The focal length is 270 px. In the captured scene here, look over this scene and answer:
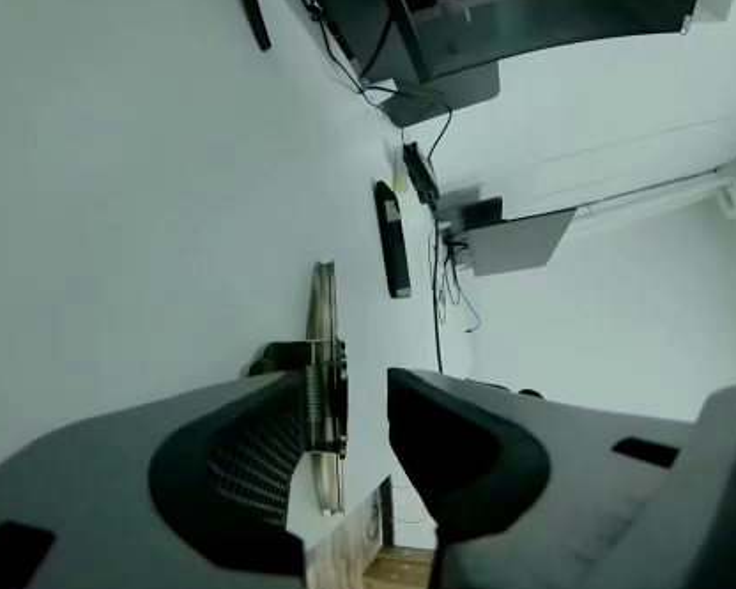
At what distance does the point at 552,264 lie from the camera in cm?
149.4

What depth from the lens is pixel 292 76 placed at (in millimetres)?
186

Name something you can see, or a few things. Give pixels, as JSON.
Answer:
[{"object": "white desk", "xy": [48, 184]}]

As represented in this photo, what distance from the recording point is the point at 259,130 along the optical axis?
0.145m

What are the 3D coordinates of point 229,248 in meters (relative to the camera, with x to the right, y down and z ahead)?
(-0.070, -0.022, 0.122)

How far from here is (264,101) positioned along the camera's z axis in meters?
0.151

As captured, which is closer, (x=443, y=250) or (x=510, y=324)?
(x=443, y=250)

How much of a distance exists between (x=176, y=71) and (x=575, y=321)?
1939 millimetres

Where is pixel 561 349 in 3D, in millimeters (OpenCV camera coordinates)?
(1167, 367, 1469)

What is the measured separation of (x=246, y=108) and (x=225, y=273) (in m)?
0.110

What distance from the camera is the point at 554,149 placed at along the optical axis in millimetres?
735

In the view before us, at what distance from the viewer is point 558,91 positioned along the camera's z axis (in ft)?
1.597

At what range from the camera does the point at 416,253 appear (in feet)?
1.722

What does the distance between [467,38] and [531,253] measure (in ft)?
3.426

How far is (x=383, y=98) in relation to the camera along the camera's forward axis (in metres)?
0.422

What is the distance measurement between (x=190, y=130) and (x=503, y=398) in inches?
6.56

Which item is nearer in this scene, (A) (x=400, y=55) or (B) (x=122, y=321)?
(B) (x=122, y=321)

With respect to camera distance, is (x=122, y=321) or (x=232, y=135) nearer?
(x=122, y=321)
